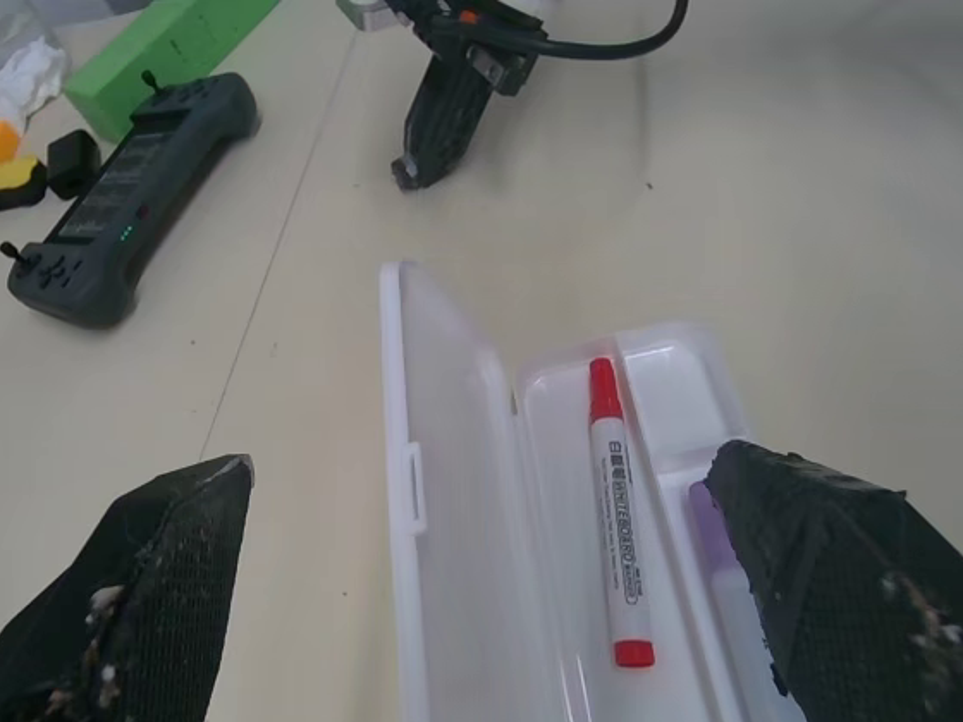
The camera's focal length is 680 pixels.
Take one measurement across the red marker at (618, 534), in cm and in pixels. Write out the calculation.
Actual span ≈ 13.1 cm
Opposite edges: (596, 360), (635, 667)
Apparent span = sqrt((635 - 596)^2 + (667 - 360)^2) = 309 px
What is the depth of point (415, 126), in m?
0.38
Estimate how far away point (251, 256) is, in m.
0.44
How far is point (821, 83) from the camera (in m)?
0.36
